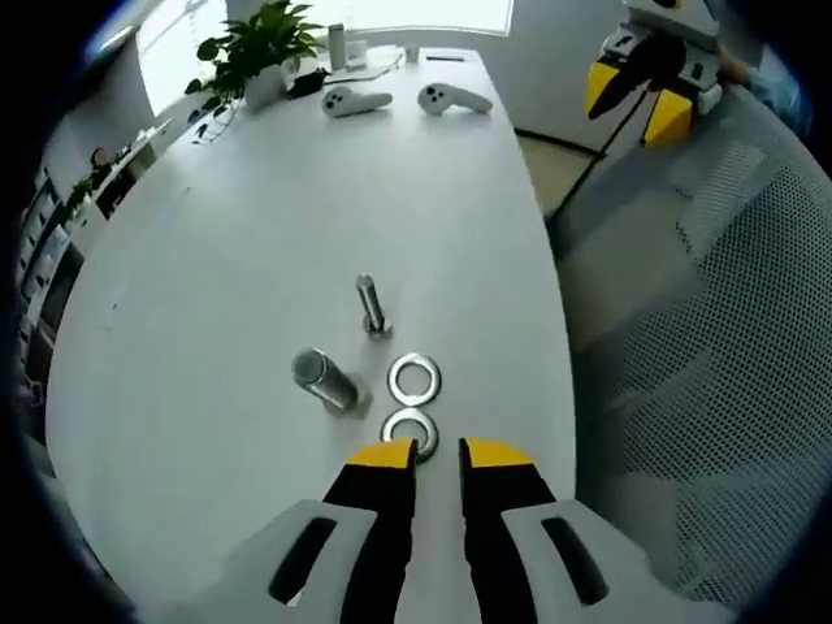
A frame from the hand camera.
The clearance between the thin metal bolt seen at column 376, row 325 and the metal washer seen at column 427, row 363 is 0.020 metres.
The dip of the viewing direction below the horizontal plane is 61°.
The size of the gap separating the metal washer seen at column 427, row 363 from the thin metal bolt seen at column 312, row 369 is 0.020 metres.
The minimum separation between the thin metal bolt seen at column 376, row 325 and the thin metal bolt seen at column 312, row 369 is 0.039 metres.
